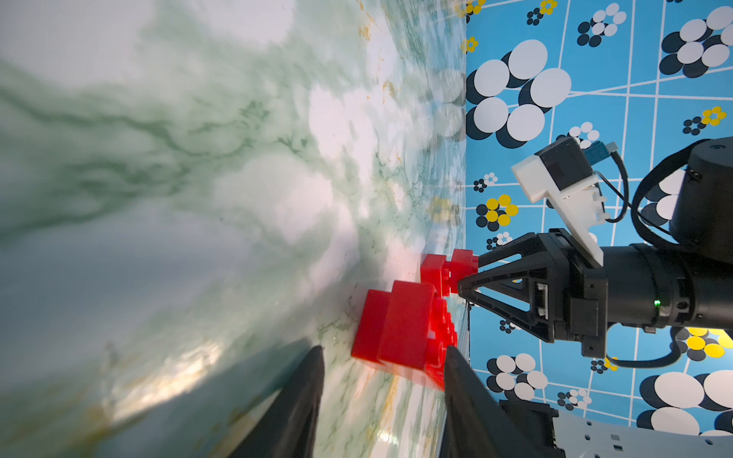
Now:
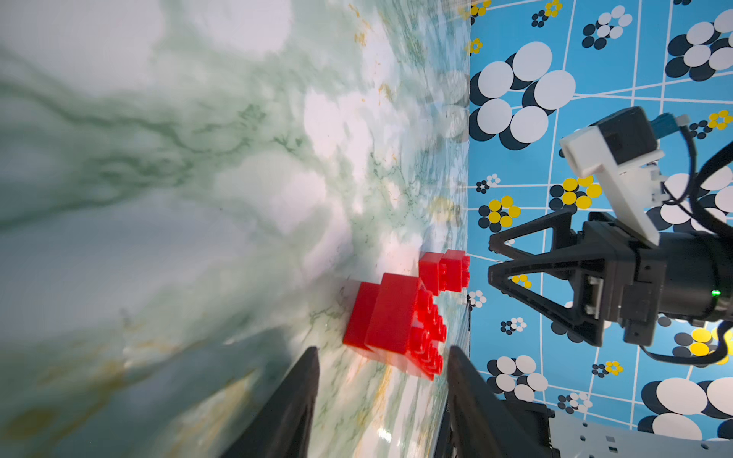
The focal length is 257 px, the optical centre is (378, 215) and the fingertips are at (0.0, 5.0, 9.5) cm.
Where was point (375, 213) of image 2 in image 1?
[380, 216]
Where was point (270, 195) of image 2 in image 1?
[274, 202]
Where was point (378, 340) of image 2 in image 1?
[389, 353]
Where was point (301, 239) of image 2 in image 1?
[308, 247]
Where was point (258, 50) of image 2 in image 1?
[260, 40]
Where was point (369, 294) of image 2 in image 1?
[378, 302]
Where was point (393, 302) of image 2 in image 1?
[403, 311]
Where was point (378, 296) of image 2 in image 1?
[389, 306]
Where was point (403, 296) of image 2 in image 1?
[413, 303]
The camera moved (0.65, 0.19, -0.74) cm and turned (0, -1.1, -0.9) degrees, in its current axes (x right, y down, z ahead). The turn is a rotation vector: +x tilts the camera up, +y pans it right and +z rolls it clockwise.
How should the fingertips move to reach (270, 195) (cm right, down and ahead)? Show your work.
Match in image 1: (274, 202)
Lens distortion: small, but non-square pixels can throw off triangulation
Estimated depth: about 8.6 cm
Right of the camera = (x - centre x) * depth / focal length = (270 - 378) * 8.6 / 257 = -3.6 cm
Down from the camera = (y - centre y) * depth / focal length = (195 - 215) * 8.6 / 257 = -0.7 cm
Offset = (right, down, depth) - fingertips = (-3.6, -0.7, 8.6) - (0.0, 5.0, 9.5) = (-3.6, -5.7, -0.9) cm
Is that point where the fingertips would close? no
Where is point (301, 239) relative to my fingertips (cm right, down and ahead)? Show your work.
Match in image 1: (308, 247)
Lens distortion: small
Without the rotation = (308, 247) rotated by (0, 1.1, 0.9) degrees = (313, 246)
Shift in x = 313 - 301 = 12 px
Pixels from centre = 313 - 378 = -65 px
Depth = (focal length * move right - pixels from centre * move ahead) / shift = (257 * 0.65 - (-65) * (-0.74)) / 12 = (167.05 - 48.1) / 12 = 118.95 / 12 = 9.9 cm
Right of the camera = (x - centre x) * depth / focal length = (301 - 378) * 9.9 / 257 = -3.0 cm
Down from the camera = (y - centre y) * depth / focal length = (239 - 215) * 9.9 / 257 = 0.9 cm
Offset = (right, down, depth) - fingertips = (-3.0, 0.9, 9.9) - (0.0, 5.0, 9.5) = (-3.0, -4.1, 0.4) cm
Is that point where the fingertips would close? no
